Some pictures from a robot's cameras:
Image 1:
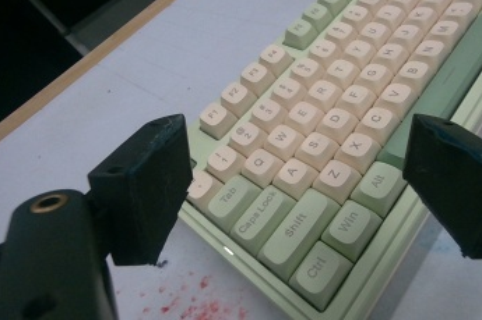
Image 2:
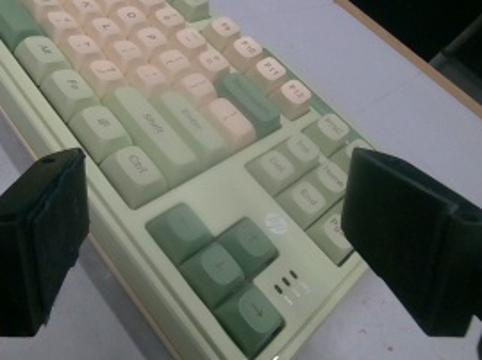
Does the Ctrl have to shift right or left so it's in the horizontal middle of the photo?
right
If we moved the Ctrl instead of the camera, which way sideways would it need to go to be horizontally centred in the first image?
left
